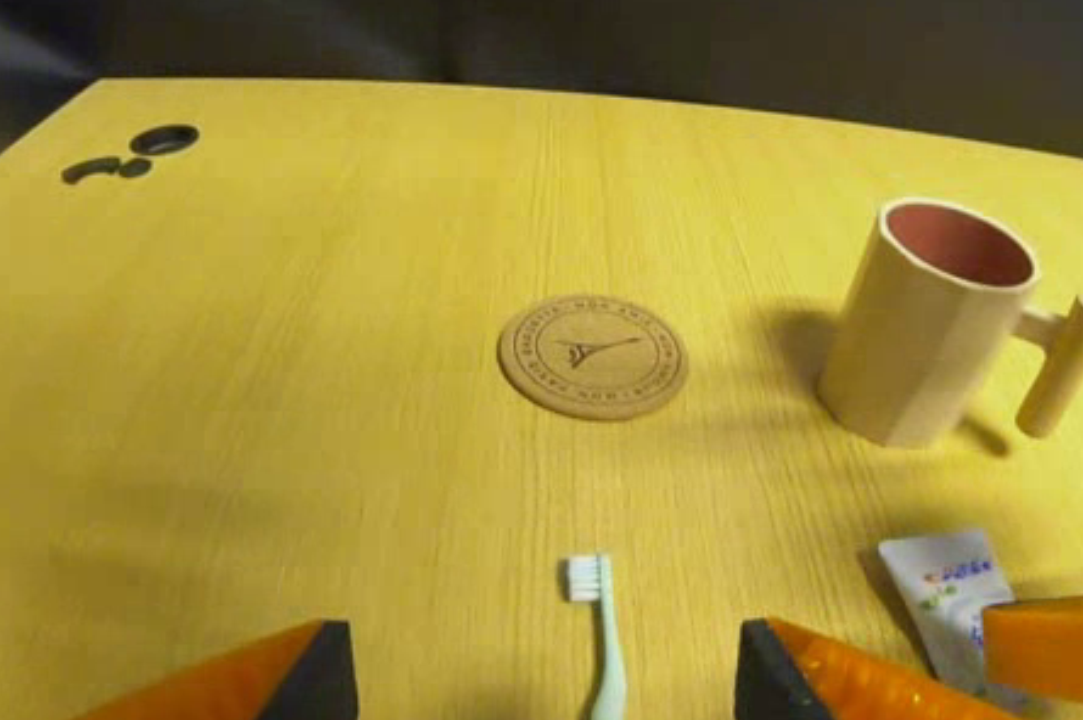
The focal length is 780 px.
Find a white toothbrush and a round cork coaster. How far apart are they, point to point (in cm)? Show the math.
White toothbrush: at (592, 587), depth: about 26.2 cm
Round cork coaster: at (592, 356), depth: about 37.5 cm
Offset in the image plane: about 8.5 cm
Depth offset = 37.5 - 26.2 = 11.3 cm
Distance = sqrt(offset in the image plane^2 + depth offset^2) = sqrt(8.5^2 + 11.3^2) = 14.1 cm
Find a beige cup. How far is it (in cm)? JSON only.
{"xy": [896, 375], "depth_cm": 31.6}
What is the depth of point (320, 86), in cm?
66.9
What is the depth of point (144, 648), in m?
0.220
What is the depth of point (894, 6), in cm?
55.7
